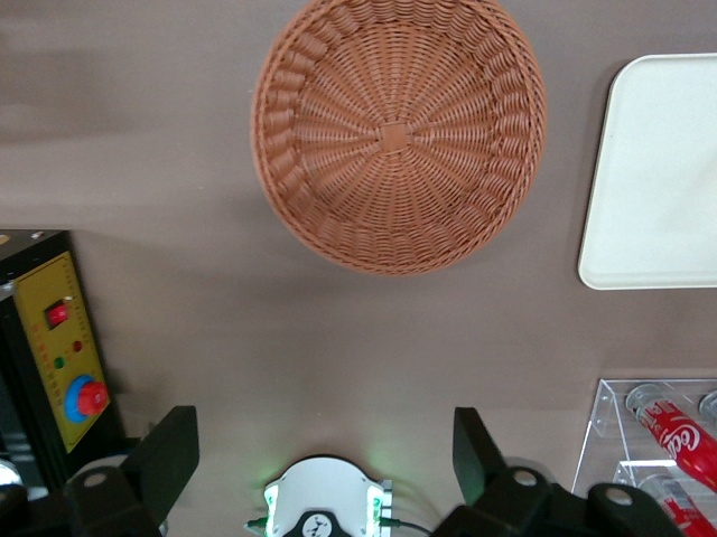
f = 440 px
Q: Guess how far the basket @ (397,135) is from the lens. Round it.
A: around 19 inches
Q: Give me the range from the camera to the tray @ (661,168). Round it.
A: around 19 inches
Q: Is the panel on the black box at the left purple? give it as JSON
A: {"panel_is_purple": false, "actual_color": "yellow"}
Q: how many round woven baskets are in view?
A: just one
Q: Estimate the camera's range to the black control box @ (55,359). Round it.
A: around 20 inches
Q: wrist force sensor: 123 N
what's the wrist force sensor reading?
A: 123 N
Q: How far away from the viewer does the point at (75,151) sit? Round it.
A: around 19 inches
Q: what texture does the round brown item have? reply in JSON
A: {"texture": "woven wicker"}
